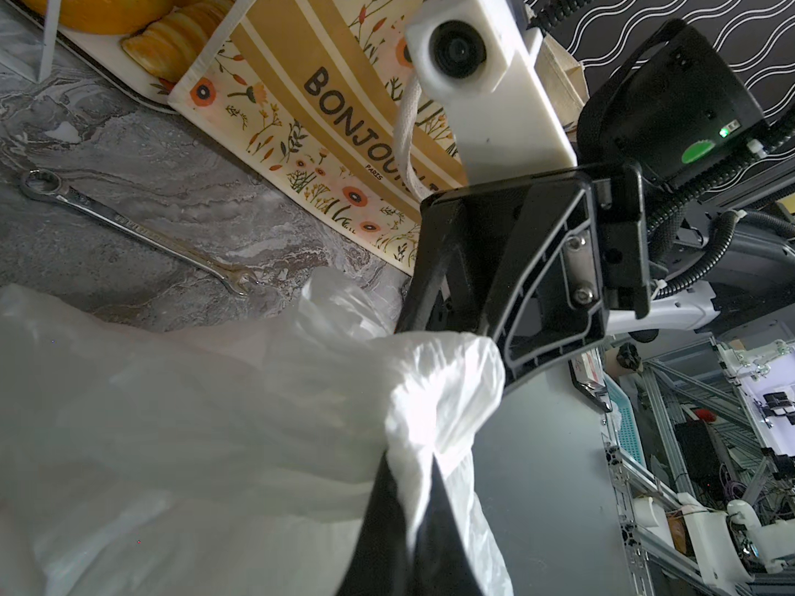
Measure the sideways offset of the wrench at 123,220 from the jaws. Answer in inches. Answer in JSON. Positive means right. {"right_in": -9.2}
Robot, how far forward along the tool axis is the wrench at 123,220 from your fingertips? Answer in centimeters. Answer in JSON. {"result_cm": 22.5}
